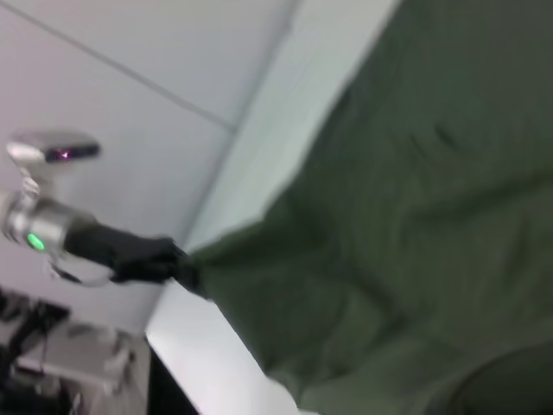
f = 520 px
Let me know the depth of the surface at (x=219, y=188).
A. 191.0 cm
B. 93.3 cm
Answer:
B
Measure how far the surface at (x=219, y=188) and the surface at (x=62, y=349) are from each other.
A. 286.6 cm
B. 506.0 cm
C. 162.3 cm
Answer:
A
Is the surface at (x=517, y=41) nearer than 86 cm to the camera or not?
A. No
B. Yes
Answer:
B
